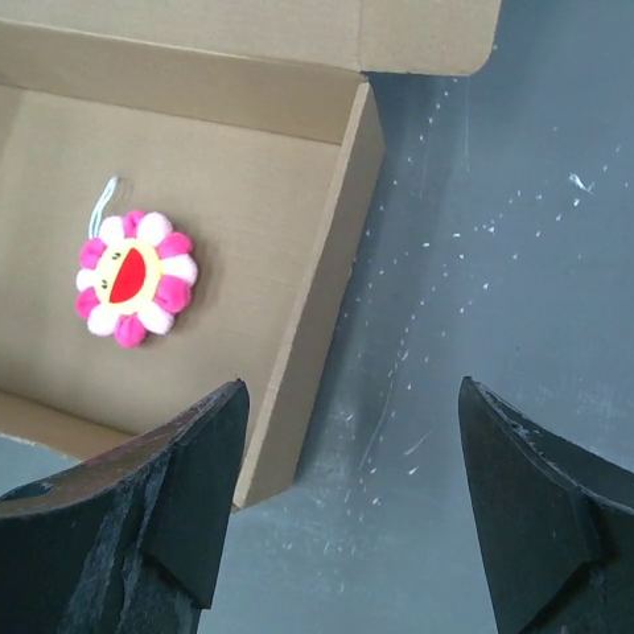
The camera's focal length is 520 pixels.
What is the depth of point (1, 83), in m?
0.32
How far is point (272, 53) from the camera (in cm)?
21.3
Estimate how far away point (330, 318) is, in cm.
24.9
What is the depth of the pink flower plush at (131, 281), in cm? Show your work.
Actual size ≈ 6.8 cm
Opposite edges: (92, 332), (172, 229)
Size in pixels = √((172 − 92)² + (332 − 229)²) = 130 px
Distance = focal length × actual size / size in pixels = 520 × 6.8 / 130 = 27.2 cm
